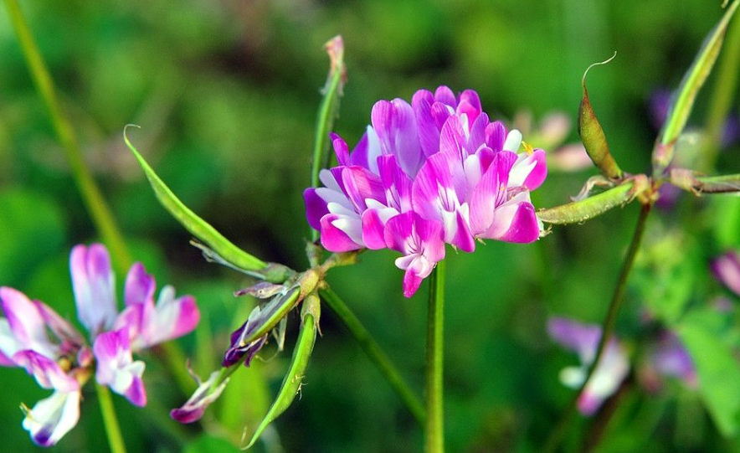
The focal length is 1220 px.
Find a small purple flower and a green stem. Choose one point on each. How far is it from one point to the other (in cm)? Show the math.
Small purple flower: at (428, 183), depth ≈ 12.3 cm
Green stem: at (434, 363), depth ≈ 13.4 cm
Gap in the image plane ≈ 1.9 cm
Depth gap = 13.4 - 12.3 = 1.1 cm
Total distance = √(gap in the image plane² + depth gap²) = √(1.9² + 1.1²) = 2.2 cm
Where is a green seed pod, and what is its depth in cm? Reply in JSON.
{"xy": [295, 366], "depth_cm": 12.3}
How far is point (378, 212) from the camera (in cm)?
12.3
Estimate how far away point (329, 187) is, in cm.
13.1
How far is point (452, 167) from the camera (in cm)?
12.5
